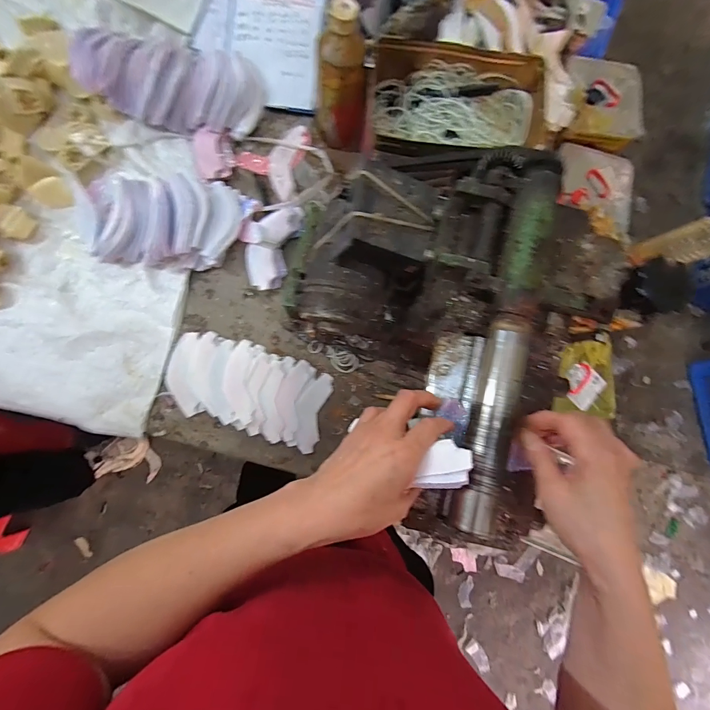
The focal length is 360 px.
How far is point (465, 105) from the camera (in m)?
0.442
